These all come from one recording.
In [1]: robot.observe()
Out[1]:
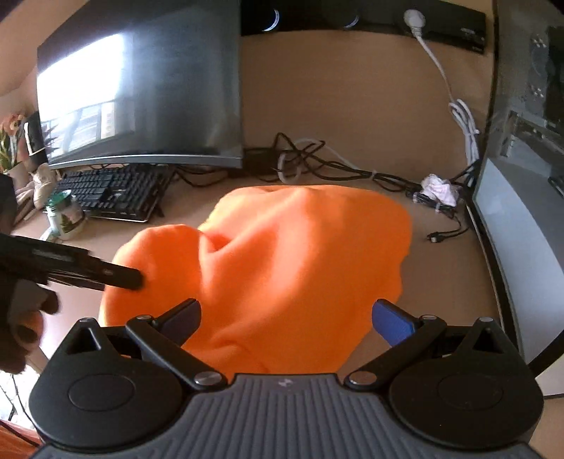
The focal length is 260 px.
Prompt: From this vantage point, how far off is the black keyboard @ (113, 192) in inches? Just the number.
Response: 17.2

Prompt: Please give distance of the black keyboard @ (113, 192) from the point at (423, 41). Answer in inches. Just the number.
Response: 23.9

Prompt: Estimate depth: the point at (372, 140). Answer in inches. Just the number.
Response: 17.5

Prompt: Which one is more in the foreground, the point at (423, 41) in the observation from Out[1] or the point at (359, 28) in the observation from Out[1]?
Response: point at (423, 41) in the observation from Out[1]

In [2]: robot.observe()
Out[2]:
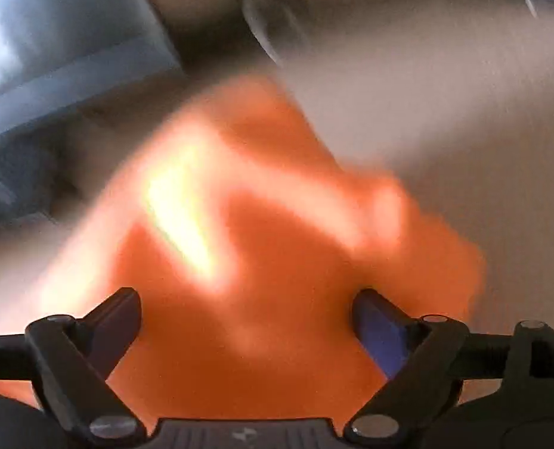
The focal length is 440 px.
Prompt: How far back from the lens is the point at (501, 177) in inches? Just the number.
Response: 9.8

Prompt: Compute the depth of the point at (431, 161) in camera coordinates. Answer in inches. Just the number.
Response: 11.0

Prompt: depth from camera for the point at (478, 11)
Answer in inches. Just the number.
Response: 14.1

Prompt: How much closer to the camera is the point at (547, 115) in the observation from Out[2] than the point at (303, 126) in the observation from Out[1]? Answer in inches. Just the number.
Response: 8.2

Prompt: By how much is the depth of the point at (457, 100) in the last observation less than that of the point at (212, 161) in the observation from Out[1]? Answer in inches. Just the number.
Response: 2.4

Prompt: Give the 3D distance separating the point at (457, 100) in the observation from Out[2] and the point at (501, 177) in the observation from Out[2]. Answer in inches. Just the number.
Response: 3.3

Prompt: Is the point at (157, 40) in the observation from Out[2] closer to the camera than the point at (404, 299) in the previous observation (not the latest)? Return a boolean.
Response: false

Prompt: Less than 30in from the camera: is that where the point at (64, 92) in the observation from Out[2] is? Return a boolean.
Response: true

